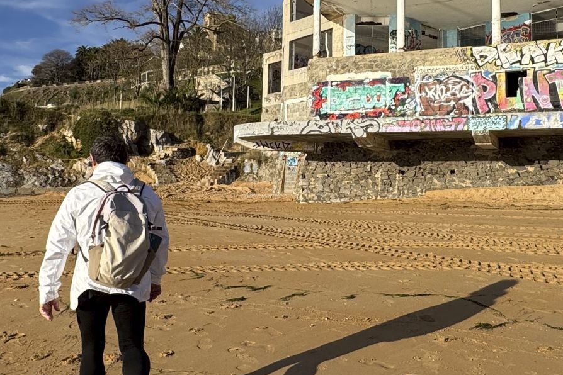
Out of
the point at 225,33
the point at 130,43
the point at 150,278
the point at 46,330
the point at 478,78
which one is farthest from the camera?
the point at 130,43

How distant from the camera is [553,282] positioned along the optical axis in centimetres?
567

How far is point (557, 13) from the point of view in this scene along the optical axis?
1831 cm

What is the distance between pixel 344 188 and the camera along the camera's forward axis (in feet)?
59.8

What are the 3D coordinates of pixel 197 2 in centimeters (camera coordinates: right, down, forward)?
(-485, -1102, 3234)

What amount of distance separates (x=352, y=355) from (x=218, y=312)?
5.82 ft

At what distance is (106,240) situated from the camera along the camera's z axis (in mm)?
3092

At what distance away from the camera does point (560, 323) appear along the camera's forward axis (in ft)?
14.4

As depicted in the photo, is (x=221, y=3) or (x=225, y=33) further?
(x=225, y=33)

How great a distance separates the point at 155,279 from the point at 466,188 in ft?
45.7

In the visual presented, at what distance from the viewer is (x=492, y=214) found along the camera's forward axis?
468 inches

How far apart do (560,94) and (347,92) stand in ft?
21.6

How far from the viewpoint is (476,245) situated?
8.11 m

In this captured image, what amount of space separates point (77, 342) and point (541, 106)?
1357 cm

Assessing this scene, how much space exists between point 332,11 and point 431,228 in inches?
521

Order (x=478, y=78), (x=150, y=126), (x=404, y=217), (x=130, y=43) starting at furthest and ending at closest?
(x=130, y=43) → (x=150, y=126) → (x=478, y=78) → (x=404, y=217)

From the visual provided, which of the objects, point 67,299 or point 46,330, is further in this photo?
point 67,299

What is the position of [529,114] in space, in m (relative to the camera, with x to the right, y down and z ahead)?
(6.58, -1.93, 13.50)

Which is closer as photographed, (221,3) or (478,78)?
(478,78)

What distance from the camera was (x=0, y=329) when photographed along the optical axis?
18.1 feet

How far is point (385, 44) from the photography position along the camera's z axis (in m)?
24.1

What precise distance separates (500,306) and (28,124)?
113 ft

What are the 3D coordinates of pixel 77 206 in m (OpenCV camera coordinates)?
(-1.10, 0.09, 3.22)
